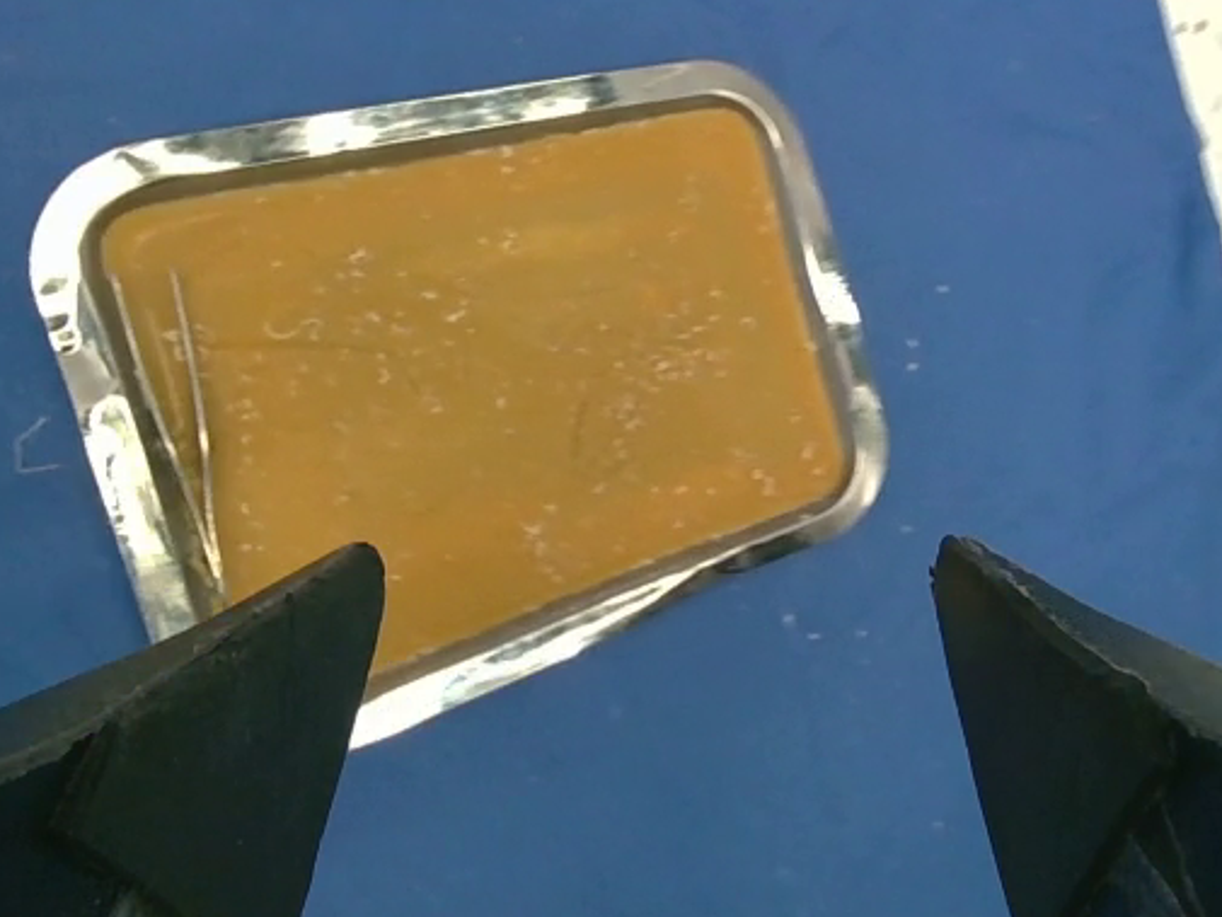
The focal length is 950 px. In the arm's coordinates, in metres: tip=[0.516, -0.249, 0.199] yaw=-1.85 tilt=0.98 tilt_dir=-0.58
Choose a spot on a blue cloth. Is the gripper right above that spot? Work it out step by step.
Blue cloth: pixel (731, 787)
Where the gripper would land: (459, 507)
Gap right in the image ~ 0.101 m
Gap up in the image ~ -0.106 m
Image right, in the arm's axes = (cos(yaw), sin(yaw)) = (cos(-1.85), sin(-1.85)) = (-0.276, -0.961)
Image up, in the arm's axes = (-sin(yaw), cos(yaw)) = (0.961, -0.276)
Move = gap right * image right + gap up * image up = 0.101 * (-0.276, -0.961) + (-0.106) * (0.961, -0.276) = (-0.130, -0.068) m
New position = tip + move = (0.516, -0.249) + (-0.130, -0.068) = (0.386, -0.317) m
Length of the move = sqrt((-0.130)**2 + (-0.068)**2) = 0.147 m
Lined up (within 0.02 m)? 0.147 >= 0.02, so no
